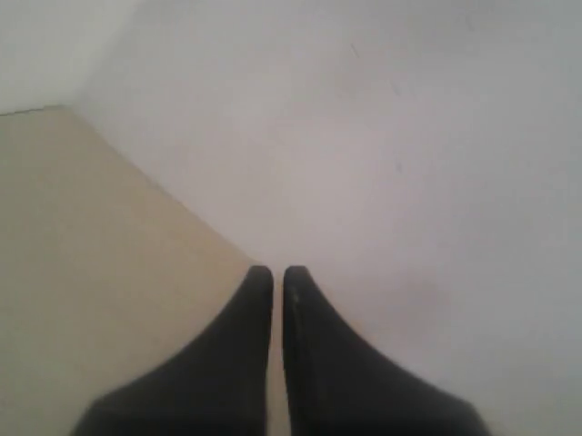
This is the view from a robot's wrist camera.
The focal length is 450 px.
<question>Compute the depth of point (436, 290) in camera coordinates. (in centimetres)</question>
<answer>75.0</answer>
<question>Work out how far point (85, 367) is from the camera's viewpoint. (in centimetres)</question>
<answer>47.6</answer>
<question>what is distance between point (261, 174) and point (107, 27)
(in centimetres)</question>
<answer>33.7</answer>
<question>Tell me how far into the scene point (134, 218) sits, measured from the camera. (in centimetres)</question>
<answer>71.6</answer>
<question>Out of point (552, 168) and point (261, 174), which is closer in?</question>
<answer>point (552, 168)</answer>
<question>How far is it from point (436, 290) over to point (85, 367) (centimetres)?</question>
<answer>53.7</answer>
